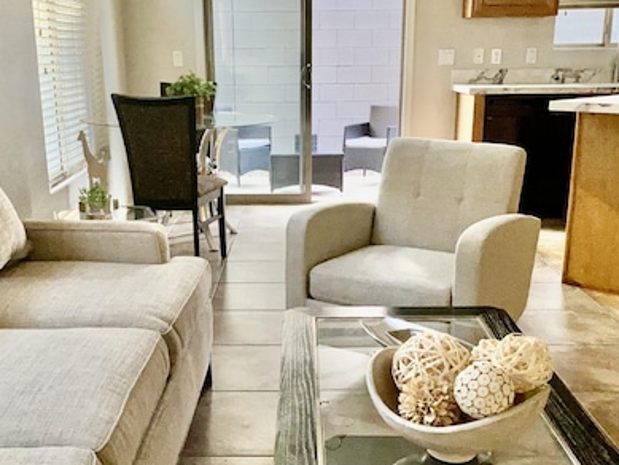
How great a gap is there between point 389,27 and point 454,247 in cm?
529

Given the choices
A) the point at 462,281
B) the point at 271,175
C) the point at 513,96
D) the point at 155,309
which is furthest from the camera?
the point at 271,175

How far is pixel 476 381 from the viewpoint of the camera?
1246mm

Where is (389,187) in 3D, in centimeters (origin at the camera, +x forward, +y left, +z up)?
(312, -32, 18)

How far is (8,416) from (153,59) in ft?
16.3

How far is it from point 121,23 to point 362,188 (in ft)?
8.64

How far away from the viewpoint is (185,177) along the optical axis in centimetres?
396

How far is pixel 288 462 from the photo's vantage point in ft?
4.13

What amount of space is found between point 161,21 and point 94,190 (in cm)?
273

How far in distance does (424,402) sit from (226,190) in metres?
5.06

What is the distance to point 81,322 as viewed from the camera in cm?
193

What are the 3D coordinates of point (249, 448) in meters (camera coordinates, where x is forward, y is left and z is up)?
(2.20, 0.18, -0.64)

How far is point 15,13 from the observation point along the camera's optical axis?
3.39 m

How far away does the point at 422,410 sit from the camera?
4.23 feet

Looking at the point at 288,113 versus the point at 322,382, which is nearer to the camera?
the point at 322,382

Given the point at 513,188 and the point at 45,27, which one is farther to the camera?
the point at 45,27

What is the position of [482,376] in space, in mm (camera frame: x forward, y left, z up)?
(1249, -287, -240)

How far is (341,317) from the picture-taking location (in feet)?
6.73

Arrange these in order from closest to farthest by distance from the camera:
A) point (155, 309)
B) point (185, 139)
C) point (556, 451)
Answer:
point (556, 451) < point (155, 309) < point (185, 139)

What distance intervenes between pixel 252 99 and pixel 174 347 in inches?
171

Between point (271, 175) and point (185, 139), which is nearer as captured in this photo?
point (185, 139)

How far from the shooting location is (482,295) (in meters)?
2.48

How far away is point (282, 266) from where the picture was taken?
4.21 m
